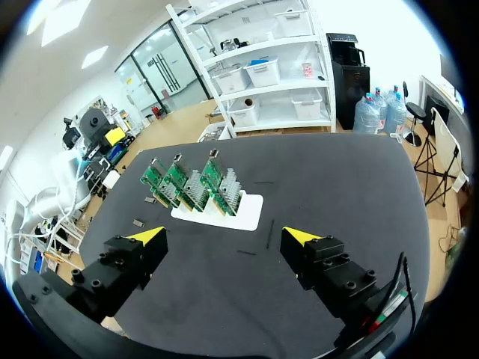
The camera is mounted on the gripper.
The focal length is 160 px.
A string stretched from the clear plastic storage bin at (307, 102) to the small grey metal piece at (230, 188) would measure 1349 millimetres.
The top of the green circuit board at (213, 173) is 146 millimetres above the table.
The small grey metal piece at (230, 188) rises 96 millimetres from the table.
